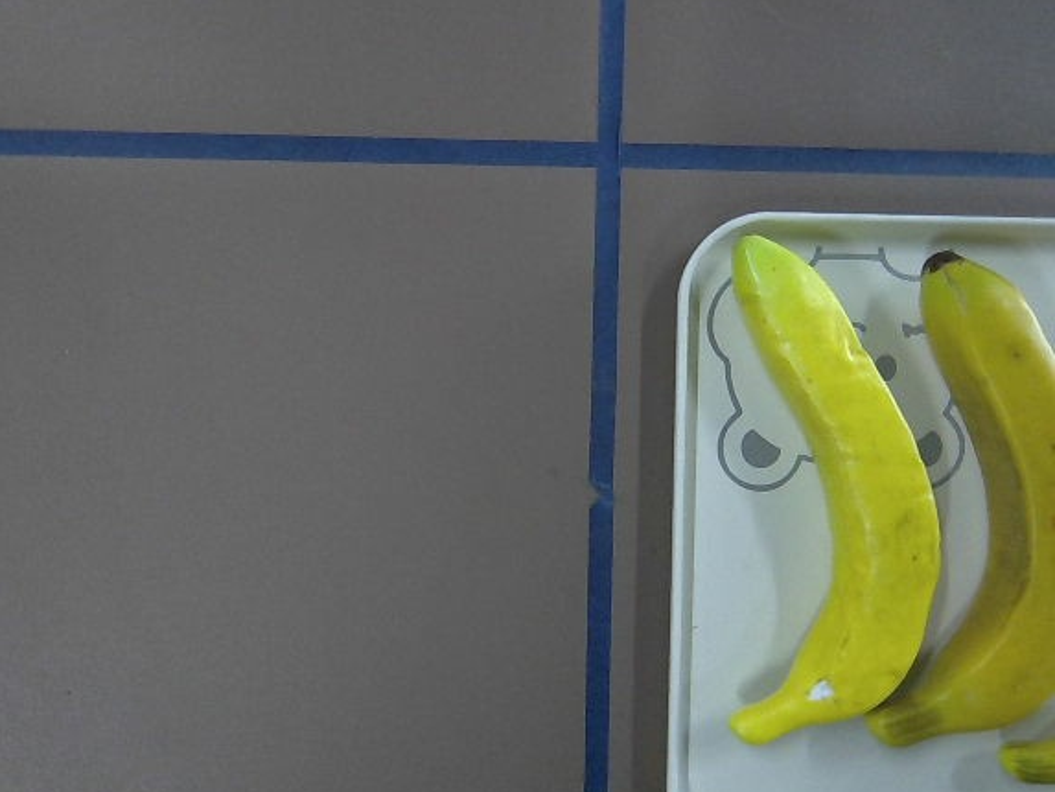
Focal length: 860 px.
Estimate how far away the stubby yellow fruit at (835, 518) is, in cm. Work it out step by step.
Physical size: about 16.4 cm
Endpoints: (835, 721), (837, 299)
Size in pixels = sqrt((837 - 835)^2 + (721 - 299)^2) = 422 px
Depth = focal length * physical size / size in pixels = 860 * 16.4 / 422 = 33.4 cm
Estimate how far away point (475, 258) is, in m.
0.342
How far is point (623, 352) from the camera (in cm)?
34.6
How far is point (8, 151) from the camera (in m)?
0.333
